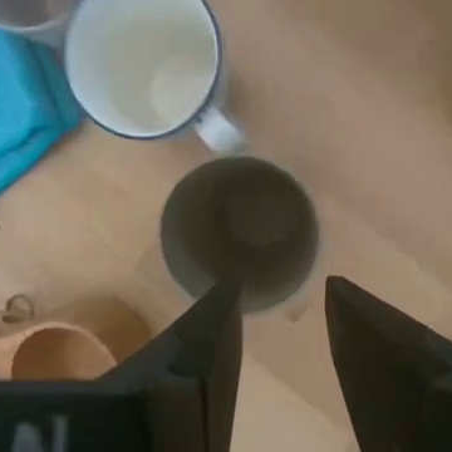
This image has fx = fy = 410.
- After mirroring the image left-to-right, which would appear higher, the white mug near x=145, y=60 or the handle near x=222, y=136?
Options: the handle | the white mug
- the white mug
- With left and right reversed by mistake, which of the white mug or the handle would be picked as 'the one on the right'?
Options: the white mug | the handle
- the white mug
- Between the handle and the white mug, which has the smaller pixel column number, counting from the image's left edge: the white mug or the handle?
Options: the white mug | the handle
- the white mug
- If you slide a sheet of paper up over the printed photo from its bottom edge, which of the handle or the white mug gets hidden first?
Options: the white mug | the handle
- the handle
